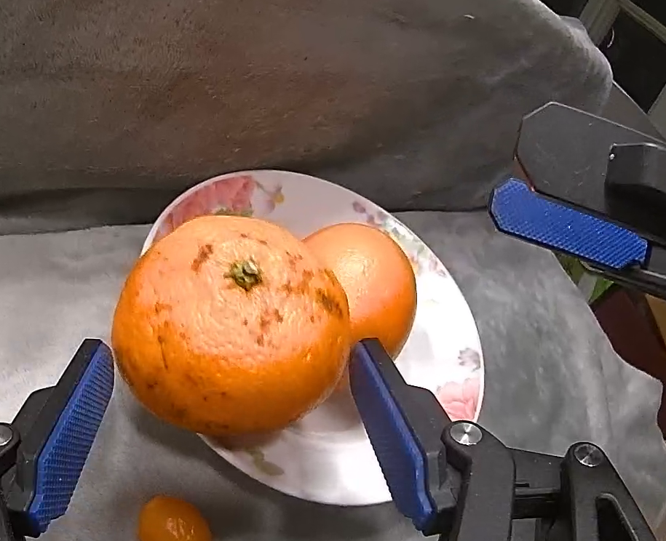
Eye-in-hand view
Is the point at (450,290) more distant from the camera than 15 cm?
Yes
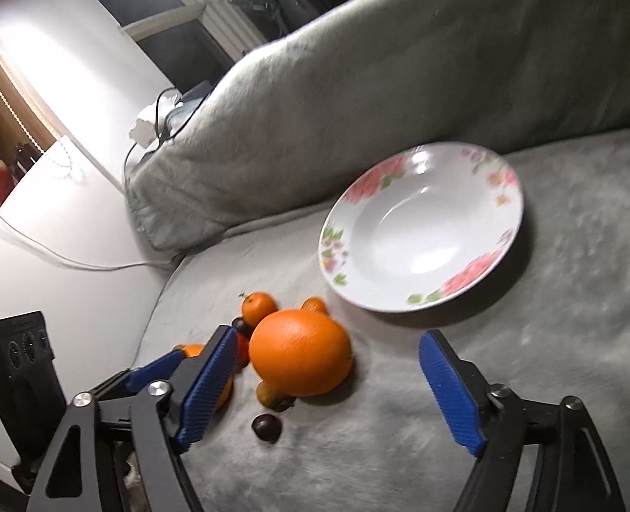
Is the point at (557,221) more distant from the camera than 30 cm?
No
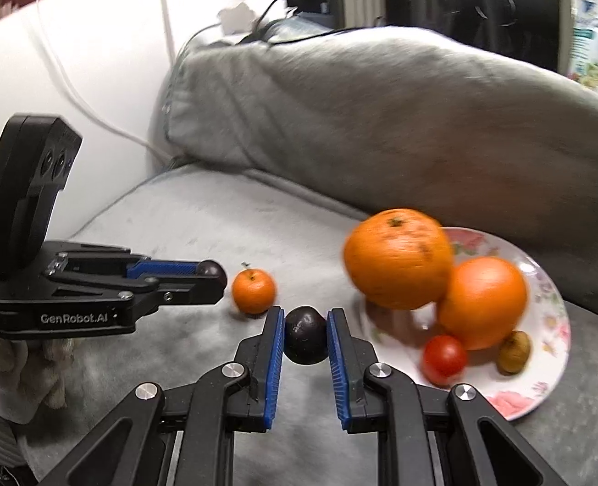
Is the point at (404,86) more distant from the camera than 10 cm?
Yes
